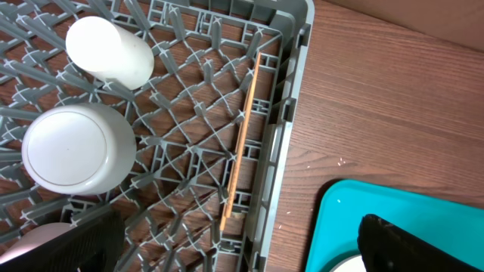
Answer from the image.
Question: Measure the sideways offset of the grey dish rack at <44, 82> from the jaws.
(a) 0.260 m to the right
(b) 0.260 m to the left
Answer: b

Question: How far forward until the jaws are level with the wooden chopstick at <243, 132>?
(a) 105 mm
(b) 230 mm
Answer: b

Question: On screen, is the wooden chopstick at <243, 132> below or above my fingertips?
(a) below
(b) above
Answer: b

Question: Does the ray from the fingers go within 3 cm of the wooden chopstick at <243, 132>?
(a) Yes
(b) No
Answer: b

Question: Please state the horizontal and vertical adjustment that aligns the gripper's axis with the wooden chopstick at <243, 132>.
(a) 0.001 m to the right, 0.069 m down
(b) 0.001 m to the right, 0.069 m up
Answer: a

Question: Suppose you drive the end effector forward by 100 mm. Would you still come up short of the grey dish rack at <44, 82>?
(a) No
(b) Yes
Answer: b

